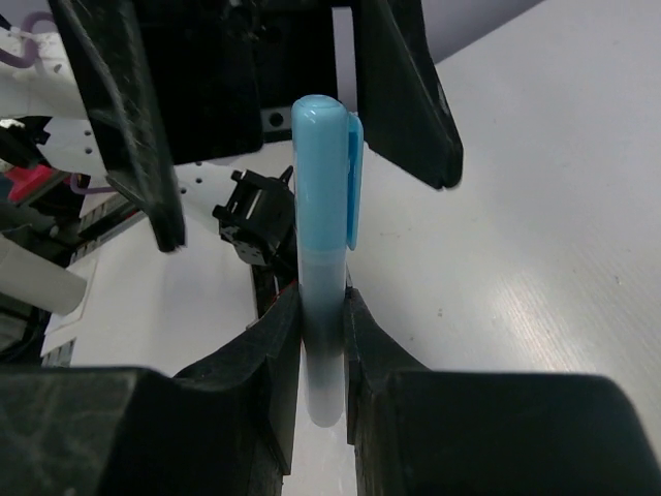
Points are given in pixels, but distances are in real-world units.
Query: How far is pixel (177, 366) located from pixel (85, 360)?
Result: around 0.230m
Query: i need the depth for pixel (121, 154)
Result: around 0.146m
Query: Is pixel (165, 349) nearer the camera than pixel (378, 308), or is it the reverse?
Result: pixel (378, 308)
Query: Tell me how far into the scene pixel (245, 223) sits, measured from the camera.
Result: around 0.419m
Query: For this image, is the camera closer to pixel (177, 366) or not, when compared with pixel (85, 360)? Reply YES or NO.
Result: YES
Query: the depth at pixel (451, 89)?
Result: around 0.587m
